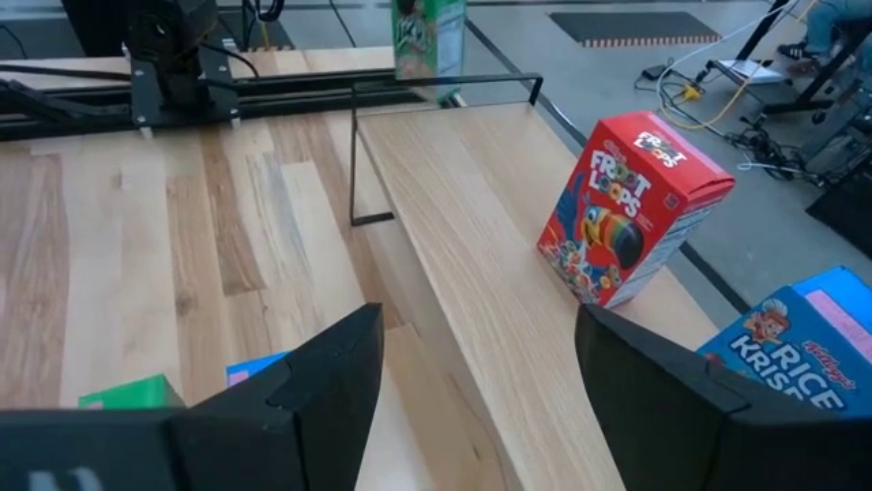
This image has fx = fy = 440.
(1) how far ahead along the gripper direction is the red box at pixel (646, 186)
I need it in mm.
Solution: 144mm
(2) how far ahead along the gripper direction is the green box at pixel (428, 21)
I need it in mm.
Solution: 408mm
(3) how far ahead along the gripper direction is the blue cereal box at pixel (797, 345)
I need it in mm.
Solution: 72mm
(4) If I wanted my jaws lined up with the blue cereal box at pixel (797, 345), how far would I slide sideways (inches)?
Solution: right: 5.9in
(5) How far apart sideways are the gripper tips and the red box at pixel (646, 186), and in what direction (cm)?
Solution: right: 10.3cm
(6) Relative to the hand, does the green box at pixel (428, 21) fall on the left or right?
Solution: left
